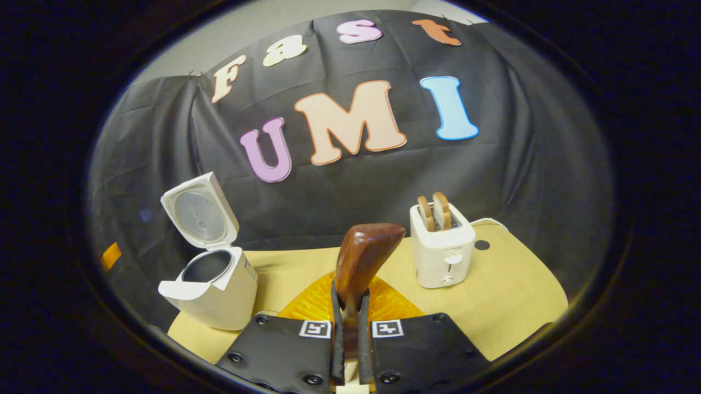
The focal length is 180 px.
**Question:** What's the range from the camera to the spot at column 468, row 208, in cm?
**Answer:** about 59.1 centimeters

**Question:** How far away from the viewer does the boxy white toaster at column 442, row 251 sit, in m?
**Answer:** about 0.300 meters

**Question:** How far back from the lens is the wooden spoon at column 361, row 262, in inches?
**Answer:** about 3.3 inches

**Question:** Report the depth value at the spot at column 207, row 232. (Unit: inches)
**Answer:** about 15.7 inches

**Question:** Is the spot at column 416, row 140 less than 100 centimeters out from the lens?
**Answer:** yes

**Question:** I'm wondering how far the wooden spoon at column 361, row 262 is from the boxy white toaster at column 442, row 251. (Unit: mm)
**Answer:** about 290 millimeters

